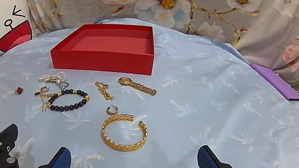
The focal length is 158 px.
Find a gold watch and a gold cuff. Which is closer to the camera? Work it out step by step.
Gold watch: at (137, 86), depth ≈ 29.9 cm
Gold cuff: at (125, 135), depth ≈ 20.2 cm
Comparison: 20.2 < 29.9
Closer: gold cuff
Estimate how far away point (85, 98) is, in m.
0.257
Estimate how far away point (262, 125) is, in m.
0.235
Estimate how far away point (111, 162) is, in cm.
16.7
